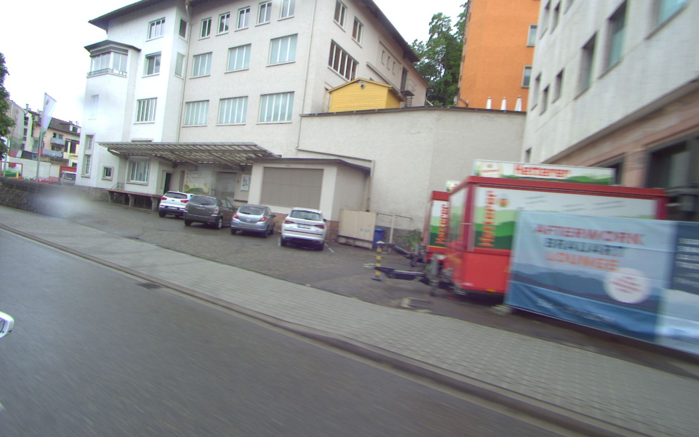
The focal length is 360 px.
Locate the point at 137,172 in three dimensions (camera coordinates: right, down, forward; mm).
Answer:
(-21066, -5267, 35459)

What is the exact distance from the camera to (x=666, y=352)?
564 centimetres

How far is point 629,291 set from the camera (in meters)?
5.66

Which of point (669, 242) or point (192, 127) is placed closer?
point (669, 242)

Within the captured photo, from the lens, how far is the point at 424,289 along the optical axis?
29.5ft

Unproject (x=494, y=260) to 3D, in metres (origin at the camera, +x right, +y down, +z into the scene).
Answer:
(2.83, 0.61, 7.09)

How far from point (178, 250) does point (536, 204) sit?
10.0 meters

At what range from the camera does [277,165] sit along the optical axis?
21.4m

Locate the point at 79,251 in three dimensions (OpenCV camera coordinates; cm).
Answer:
(-705, 57, 933)

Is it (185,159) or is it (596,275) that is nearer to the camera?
(596,275)

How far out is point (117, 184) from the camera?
34067 millimetres

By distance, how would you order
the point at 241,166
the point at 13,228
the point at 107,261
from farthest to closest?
the point at 241,166 > the point at 13,228 > the point at 107,261

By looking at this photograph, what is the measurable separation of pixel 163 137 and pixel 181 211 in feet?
47.3

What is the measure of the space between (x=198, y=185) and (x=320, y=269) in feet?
80.3

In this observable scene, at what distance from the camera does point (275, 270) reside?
9.56 metres

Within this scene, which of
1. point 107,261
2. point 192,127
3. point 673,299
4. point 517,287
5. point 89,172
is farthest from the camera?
point 89,172

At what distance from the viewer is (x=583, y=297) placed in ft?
19.9

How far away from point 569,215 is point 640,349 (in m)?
2.48

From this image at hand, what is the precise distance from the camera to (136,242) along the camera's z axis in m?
12.1

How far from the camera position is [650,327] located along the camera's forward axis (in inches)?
212

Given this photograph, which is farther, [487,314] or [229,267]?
[229,267]

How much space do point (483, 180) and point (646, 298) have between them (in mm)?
3156

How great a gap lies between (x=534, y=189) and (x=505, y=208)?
64cm
